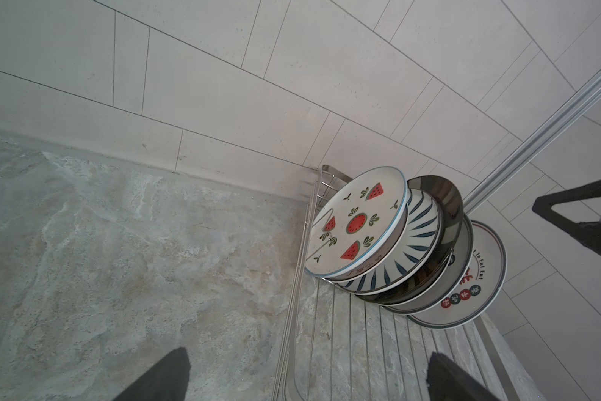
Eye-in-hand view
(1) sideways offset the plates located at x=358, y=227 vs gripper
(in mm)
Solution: Right: 83 millimeters
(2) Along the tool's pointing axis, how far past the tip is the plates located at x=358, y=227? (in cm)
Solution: 28 centimeters
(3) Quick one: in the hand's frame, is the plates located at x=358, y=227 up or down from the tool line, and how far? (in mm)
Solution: Down: 103 millimeters
